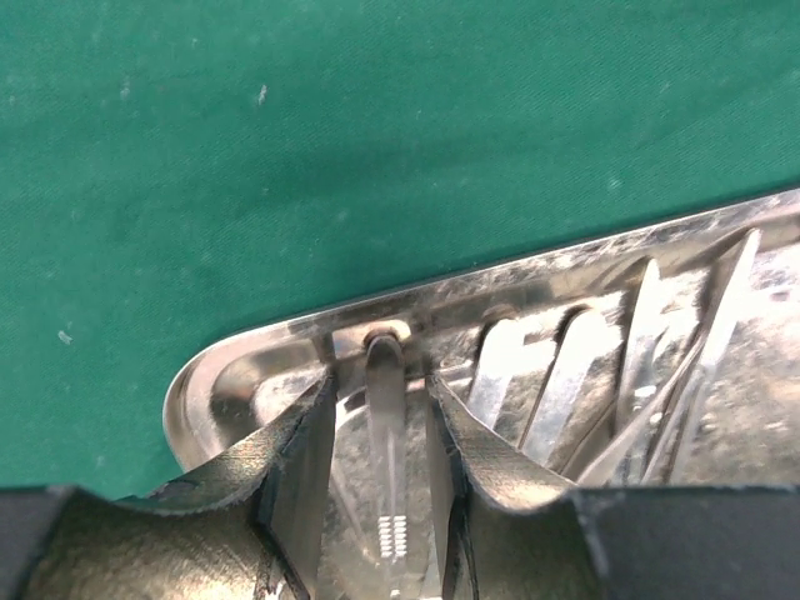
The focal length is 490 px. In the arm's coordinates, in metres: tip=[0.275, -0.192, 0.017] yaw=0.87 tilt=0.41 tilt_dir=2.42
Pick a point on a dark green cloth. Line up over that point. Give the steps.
Dark green cloth: pixel (220, 168)
Going straight down, the gripper lands at: (381, 384)
Error right in the image ≈ -0.039 m
Error up in the image ≈ 0.064 m
Image right, in the arm's axes = (cos(yaw), sin(yaw)) = (cos(0.87), sin(0.87)) = (0.645, 0.764)
Image up, in the arm's axes = (-sin(yaw), cos(yaw)) = (-0.764, 0.645)
Move = error right · image right + error up · image up = -0.039 · (0.645, 0.764) + 0.064 · (-0.764, 0.645) = (-0.074, 0.011) m
Goal = tip + move = (0.275, -0.192) + (-0.074, 0.011) = (0.201, -0.181) m
Distance to move = √((-0.074)² + 0.011²) = 0.075 m
Already lined up (within 0.02 m)? 0.075 ≥ 0.02, so no
